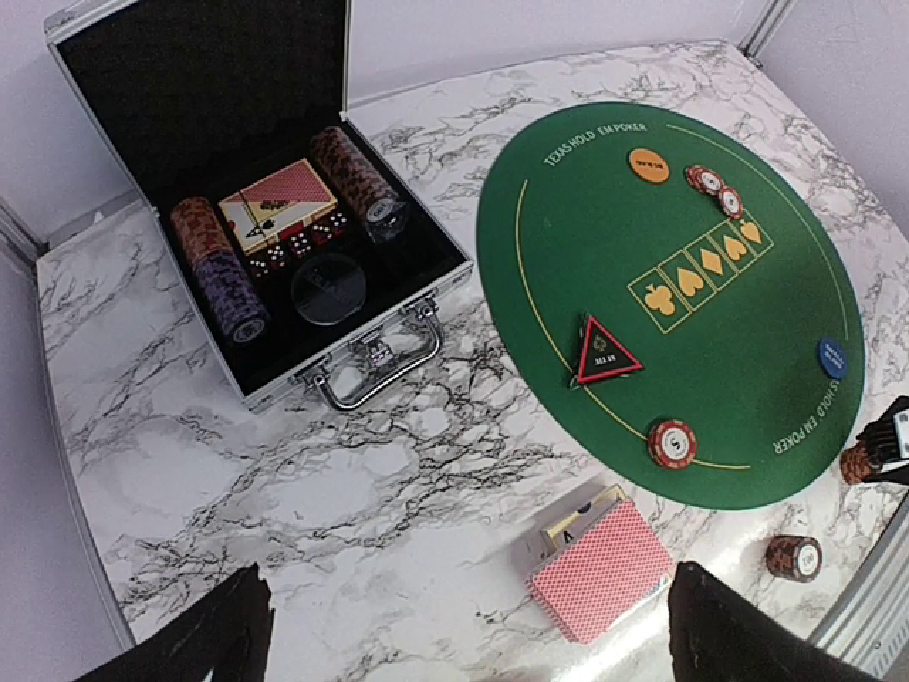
The along-axis distance from the fingertips to the red-edged triangle marker near (607,358) works out to 0.277 m.
The horizontal offset in the image from the tool tip to the red-edged triangle marker near (607,358) is 0.114 m right.
Looking down the gripper's axis, the fingertips are behind the red-backed card deck near (614,567) by 0.142 m.
The lateral shift required before the jaws line up with the red-backed card deck near (614,567) is 0.101 m right.
